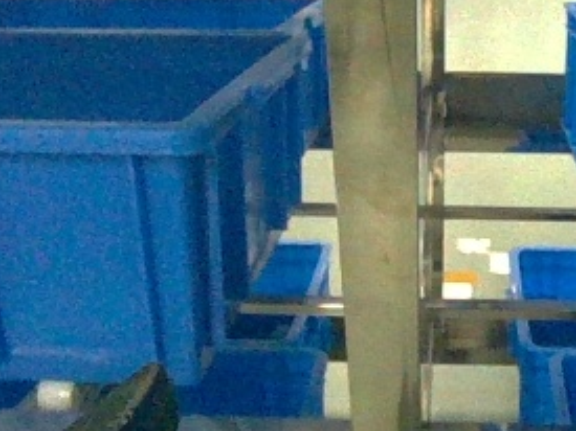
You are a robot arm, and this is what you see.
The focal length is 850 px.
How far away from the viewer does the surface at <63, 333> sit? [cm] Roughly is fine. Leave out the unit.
56

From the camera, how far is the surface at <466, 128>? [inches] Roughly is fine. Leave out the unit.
46

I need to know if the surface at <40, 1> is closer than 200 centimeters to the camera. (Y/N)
Y

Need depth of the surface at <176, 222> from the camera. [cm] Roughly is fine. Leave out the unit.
52

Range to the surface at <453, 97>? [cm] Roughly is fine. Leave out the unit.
116

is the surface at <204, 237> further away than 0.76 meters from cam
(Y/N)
N

